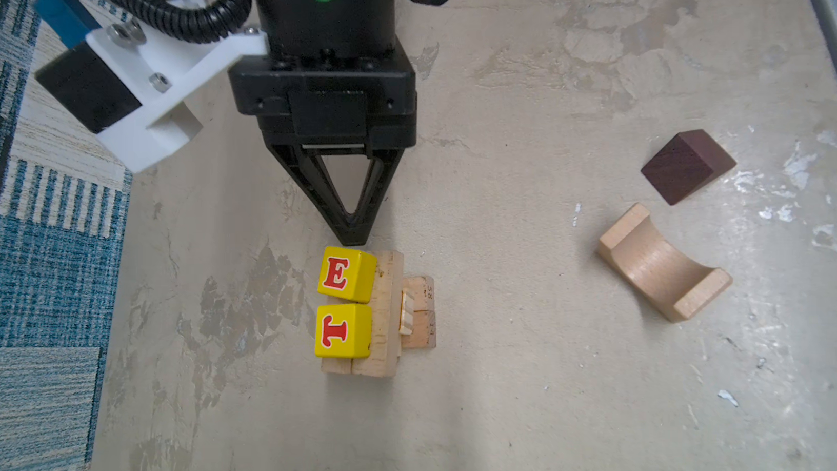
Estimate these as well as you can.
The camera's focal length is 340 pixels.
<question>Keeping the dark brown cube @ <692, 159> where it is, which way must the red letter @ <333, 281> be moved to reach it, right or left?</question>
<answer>Right.</answer>
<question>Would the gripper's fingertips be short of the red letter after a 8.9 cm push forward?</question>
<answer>Yes.</answer>
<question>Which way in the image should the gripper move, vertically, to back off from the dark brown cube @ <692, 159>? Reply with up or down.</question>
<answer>Down.</answer>
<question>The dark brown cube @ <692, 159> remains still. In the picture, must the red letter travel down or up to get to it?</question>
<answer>Up.</answer>
